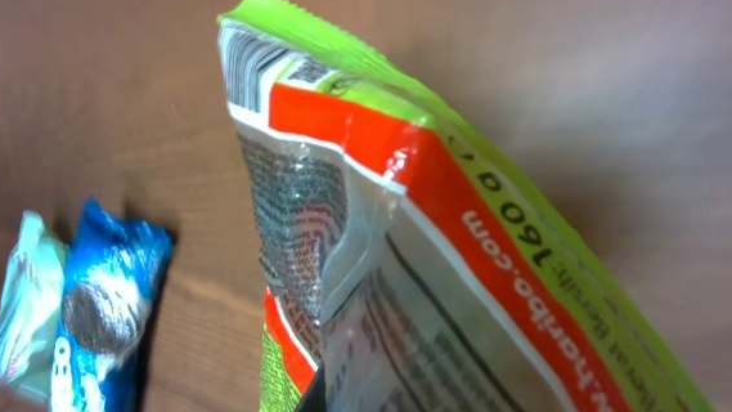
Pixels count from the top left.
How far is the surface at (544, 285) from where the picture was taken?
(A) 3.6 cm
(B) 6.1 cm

(B) 6.1 cm

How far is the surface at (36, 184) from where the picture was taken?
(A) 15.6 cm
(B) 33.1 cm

(B) 33.1 cm

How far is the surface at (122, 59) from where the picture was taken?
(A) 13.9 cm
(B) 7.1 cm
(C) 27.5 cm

(C) 27.5 cm

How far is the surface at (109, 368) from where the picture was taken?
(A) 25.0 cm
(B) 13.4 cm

(A) 25.0 cm

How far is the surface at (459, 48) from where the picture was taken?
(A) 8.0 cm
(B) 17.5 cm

(B) 17.5 cm

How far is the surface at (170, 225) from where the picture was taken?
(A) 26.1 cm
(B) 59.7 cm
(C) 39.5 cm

(A) 26.1 cm

